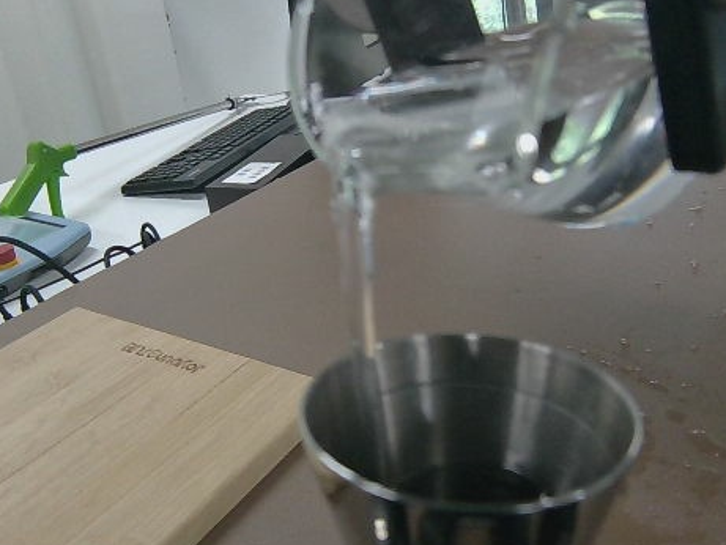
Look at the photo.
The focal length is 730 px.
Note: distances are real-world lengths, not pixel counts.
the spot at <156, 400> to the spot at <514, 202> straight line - 37 cm
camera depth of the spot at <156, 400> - 44 cm
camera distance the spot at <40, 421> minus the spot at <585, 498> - 33 cm
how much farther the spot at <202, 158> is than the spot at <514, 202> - 109 cm
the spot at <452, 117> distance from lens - 10 cm
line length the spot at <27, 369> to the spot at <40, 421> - 7 cm
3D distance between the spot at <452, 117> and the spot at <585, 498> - 6 cm
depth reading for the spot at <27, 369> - 48 cm
